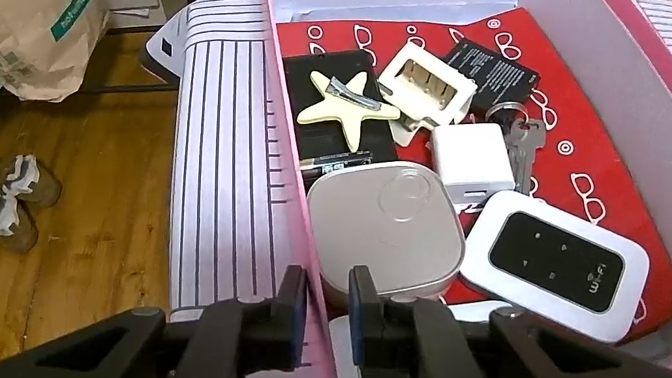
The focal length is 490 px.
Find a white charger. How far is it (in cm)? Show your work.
Position in the image: (469, 153)
Edge pixels: (461, 124), (482, 204)
Size in pixels = √((482 - 461)² + (204 - 124)²) = 83 px
Real size ≈ 4.8 cm
Distance = focal length × real size / size in pixels = 490 × 4.8 / 83 = 28.3 cm
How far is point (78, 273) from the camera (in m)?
0.94
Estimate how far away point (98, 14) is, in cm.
105.3
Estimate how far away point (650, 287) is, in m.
0.21
